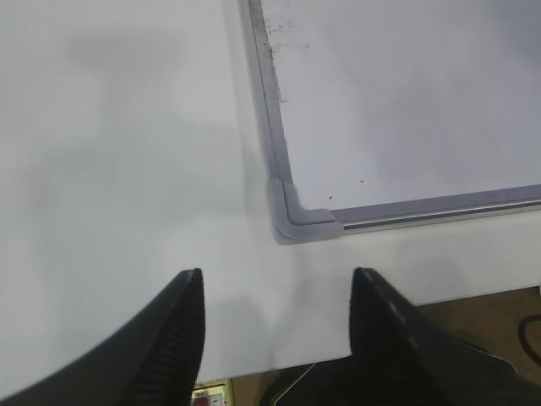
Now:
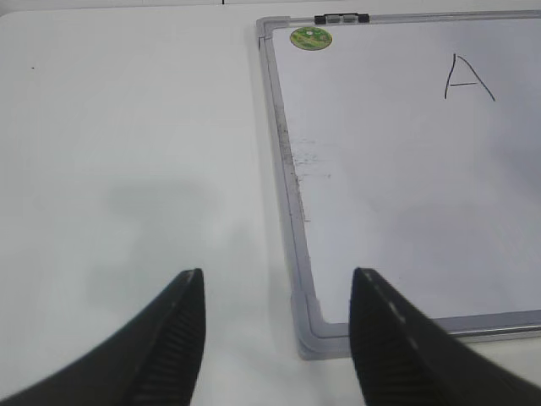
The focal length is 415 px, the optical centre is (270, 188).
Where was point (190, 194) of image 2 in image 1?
[149, 72]
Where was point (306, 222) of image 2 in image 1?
[282, 102]
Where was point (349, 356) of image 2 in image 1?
[328, 240]
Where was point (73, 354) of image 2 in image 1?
[43, 251]
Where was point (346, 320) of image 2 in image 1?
[325, 207]
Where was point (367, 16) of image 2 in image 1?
out of view
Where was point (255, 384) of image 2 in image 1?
[234, 270]
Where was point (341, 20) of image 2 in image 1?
out of view
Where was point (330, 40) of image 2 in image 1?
out of view
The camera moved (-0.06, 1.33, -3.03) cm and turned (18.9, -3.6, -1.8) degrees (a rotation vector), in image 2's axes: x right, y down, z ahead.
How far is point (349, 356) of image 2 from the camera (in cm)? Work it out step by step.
In image 1: (328, 240)
Lens distortion: small
Corrected for the turn = (328, 240) rotated by (-18.9, 3.6, 1.8) degrees = (359, 395)
Shift in y = 395 - 356 = 39 px
Pixels from centre = 395 - 188 = 207 px
Depth = (focal length * move down - pixels from centre * move ahead) / shift = (415 * 1.33 - 207 * (-3.03)) / 39 = (551.95 - (-627.21)) / 39 = 1179.16 / 39 = 30.2 cm
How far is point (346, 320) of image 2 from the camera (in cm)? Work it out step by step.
In image 1: (325, 207)
Lens distortion: small
Corrected for the turn = (325, 207) rotated by (-18.9, 3.6, 1.8) degrees = (354, 355)
Shift in y = 355 - 320 = 35 px
Pixels from centre = 355 - 188 = 167 px
Depth = (focal length * move down - pixels from centre * move ahead) / shift = (415 * 1.33 - 167 * (-3.03)) / 35 = (551.95 - (-506.01)) / 35 = 1057.96 / 35 = 30.2 cm
